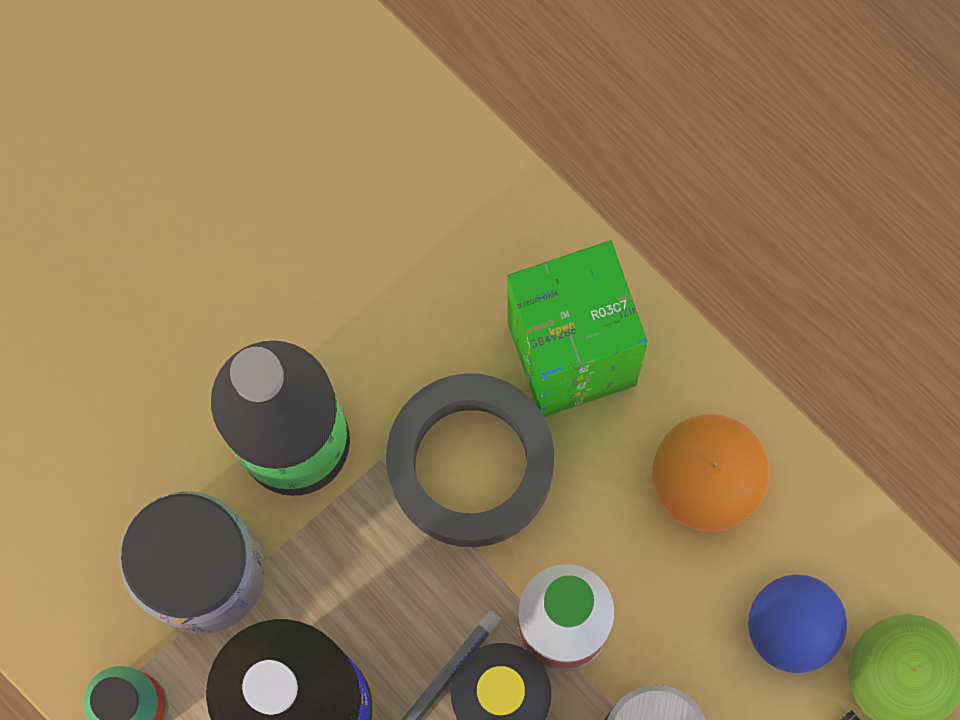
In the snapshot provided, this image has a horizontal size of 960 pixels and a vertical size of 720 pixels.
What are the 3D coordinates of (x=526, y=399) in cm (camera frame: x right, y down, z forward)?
(3.1, 2.6, 194.7)

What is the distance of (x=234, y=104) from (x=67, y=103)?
0.382 feet

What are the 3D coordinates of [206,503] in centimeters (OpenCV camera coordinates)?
(-17.5, 9.2, 186.7)

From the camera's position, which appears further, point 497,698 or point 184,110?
point 184,110

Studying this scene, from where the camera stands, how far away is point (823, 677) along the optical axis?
196.3 centimetres

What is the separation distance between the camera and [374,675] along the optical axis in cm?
196.7

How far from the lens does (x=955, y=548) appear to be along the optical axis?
8.632 ft

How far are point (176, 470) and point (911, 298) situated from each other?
0.915 m

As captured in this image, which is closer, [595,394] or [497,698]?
[497,698]

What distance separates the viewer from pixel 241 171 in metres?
2.024

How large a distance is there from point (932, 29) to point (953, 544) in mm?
479

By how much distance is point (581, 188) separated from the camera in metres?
2.688

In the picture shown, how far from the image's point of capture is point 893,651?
1.898 m

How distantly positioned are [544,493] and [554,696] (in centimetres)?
14.0

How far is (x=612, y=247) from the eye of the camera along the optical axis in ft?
5.997

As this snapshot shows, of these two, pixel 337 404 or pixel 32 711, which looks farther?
pixel 32 711

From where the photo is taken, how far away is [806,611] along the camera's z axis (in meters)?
1.906

